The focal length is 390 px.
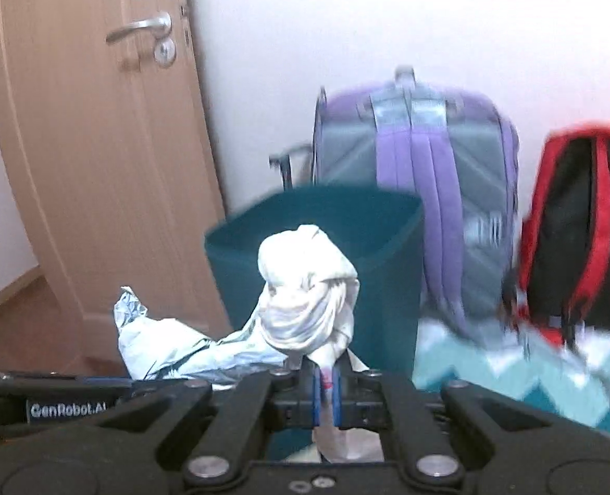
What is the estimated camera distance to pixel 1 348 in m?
1.473

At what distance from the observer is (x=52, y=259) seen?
3.614 feet

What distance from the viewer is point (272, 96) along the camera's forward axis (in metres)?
0.788

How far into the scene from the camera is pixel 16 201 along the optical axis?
101.8 centimetres

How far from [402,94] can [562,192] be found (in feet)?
1.012

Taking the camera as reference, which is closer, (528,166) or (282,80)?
(528,166)

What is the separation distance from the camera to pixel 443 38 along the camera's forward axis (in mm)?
584

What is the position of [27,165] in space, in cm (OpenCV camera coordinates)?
(-84.7, -25.8, 94.4)

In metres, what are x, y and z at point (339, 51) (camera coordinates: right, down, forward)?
(0.061, -0.380, 0.680)

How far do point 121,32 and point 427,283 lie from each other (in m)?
0.776

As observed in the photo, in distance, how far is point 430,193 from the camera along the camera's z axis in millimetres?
525

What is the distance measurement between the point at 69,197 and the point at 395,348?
98.5 centimetres

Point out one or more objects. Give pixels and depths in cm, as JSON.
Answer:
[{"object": "wooden door", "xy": [88, 144], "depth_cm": 86.9}, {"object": "purple backpack", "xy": [415, 181], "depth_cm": 53.3}, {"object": "white rag", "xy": [307, 295], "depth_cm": 12.4}]

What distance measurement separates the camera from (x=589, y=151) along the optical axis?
19.17 inches

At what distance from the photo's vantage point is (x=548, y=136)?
565mm

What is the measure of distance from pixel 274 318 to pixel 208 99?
2.793ft

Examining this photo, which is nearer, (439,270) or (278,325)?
(278,325)

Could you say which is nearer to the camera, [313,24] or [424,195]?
[424,195]
